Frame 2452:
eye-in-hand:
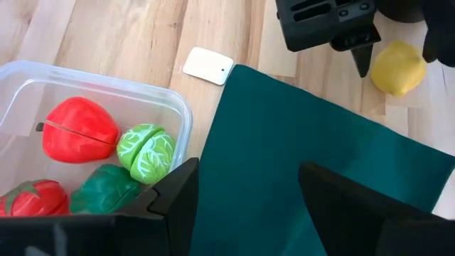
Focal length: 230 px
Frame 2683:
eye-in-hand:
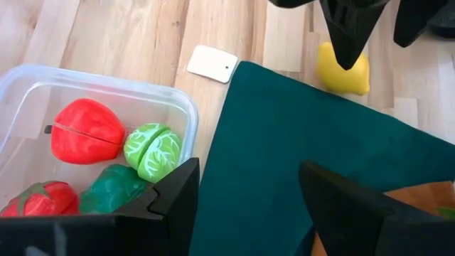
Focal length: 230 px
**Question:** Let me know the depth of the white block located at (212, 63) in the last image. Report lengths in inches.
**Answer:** 10.1 inches

